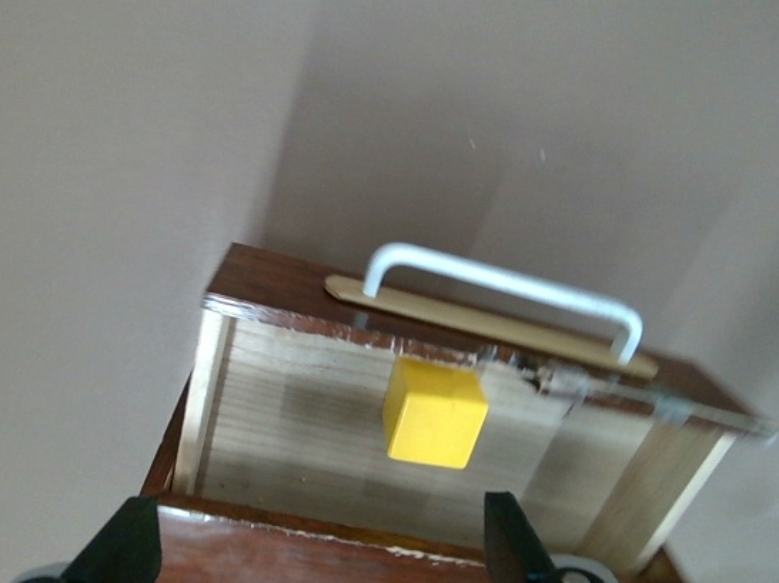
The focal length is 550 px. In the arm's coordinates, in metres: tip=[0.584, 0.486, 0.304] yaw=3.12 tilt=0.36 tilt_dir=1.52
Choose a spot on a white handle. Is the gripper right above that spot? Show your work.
White handle: pixel (550, 292)
Going straight down, the gripper lands at: (338, 282)
Gap right in the image ≈ 0.117 m
Gap up in the image ≈ -0.010 m
Image right, in the arm's axes = (cos(yaw), sin(yaw)) = (cos(3.12), sin(3.12)) = (-1.000, 0.022)
Image up, in the arm's axes = (-sin(yaw), cos(yaw)) = (-0.022, -1.000)
Move = gap right * image right + gap up * image up = 0.117 * (-1.000, 0.022) + (-0.010) * (-0.022, -1.000) = (-0.117, 0.013) m
Target = tip + move = (0.584, 0.486) + (-0.117, 0.013) = (0.467, 0.499) m
Length of the move = sqrt((-0.117)^2 + 0.013^2) = 0.118 m
Lined up (within 0.02 m)? 0.118 >= 0.02, so no
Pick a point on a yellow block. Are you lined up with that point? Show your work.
Yellow block: pixel (435, 406)
Going straight down, the gripper lands at: (338, 282)
Gap right in the image ≈ 0.054 m
Gap up in the image ≈ -0.071 m
Image right, in the arm's axes = (cos(yaw), sin(yaw)) = (cos(3.12), sin(3.12)) = (-1.000, 0.022)
Image up, in the arm's axes = (-sin(yaw), cos(yaw)) = (-0.022, -1.000)
Move = gap right * image right + gap up * image up = 0.054 * (-1.000, 0.022) + (-0.071) * (-0.022, -1.000) = (-0.052, 0.072) m
Target = tip + move = (0.584, 0.486) + (-0.052, 0.072) = (0.532, 0.558) m
Length of the move = sqrt((-0.052)^2 + 0.072^2) = 0.089 m
Lined up (within 0.02 m)? 0.089 >= 0.02, so no
